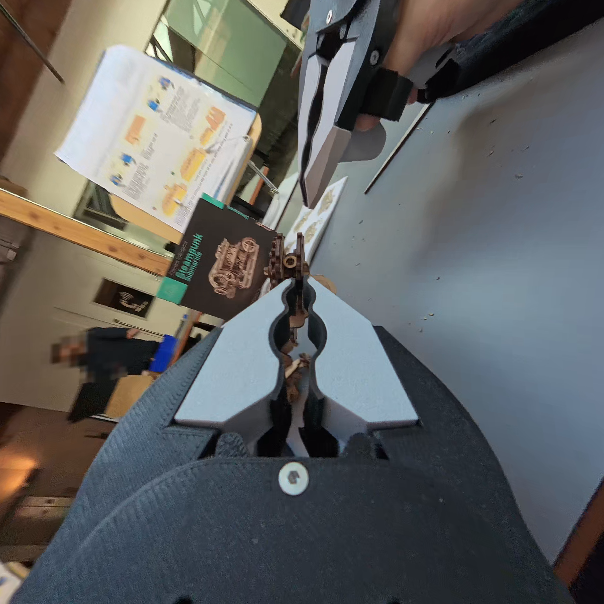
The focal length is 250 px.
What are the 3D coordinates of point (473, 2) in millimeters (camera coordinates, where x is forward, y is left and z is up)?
(141, -96, 167)

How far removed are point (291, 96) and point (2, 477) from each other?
27.954 ft

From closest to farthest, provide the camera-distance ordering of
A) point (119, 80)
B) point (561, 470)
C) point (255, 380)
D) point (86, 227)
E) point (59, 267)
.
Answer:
point (255, 380), point (561, 470), point (119, 80), point (86, 227), point (59, 267)

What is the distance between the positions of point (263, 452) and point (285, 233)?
1.342 ft

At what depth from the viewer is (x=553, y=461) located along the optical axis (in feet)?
0.32

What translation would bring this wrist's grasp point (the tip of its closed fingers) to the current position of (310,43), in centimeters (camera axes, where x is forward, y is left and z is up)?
(3.6, -0.7, 17.8)

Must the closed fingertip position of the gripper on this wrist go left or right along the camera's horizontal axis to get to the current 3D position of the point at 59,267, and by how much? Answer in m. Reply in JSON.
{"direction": "left", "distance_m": 3.684}

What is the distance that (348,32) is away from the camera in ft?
0.49

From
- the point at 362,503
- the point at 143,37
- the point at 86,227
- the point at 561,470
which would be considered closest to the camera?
the point at 362,503

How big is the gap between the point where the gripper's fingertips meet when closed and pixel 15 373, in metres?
5.96

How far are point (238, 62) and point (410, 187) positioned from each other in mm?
5131

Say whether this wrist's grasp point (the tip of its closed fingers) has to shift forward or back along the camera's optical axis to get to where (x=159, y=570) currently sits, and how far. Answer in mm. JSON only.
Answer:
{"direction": "back", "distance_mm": 113}

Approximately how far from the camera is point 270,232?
1.590ft

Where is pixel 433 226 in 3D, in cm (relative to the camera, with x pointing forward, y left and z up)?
(19.4, -10.1, 5.8)

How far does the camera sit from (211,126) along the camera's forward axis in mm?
546

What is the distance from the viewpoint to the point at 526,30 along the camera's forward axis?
0.17 metres

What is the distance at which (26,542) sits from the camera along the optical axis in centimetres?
470.1

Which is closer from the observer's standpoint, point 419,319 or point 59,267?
point 419,319

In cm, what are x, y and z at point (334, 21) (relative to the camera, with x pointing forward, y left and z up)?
(15.6, -2.0, 17.3)

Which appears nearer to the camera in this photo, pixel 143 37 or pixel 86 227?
pixel 86 227

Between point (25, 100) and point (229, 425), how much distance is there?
4948 millimetres

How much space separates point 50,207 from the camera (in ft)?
10.54

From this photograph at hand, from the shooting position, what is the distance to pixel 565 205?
0.415 feet

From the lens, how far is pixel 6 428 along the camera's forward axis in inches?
176.34

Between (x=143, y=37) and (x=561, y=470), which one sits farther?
(x=143, y=37)

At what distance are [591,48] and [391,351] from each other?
0.709 feet

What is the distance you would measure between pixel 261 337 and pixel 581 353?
129 mm
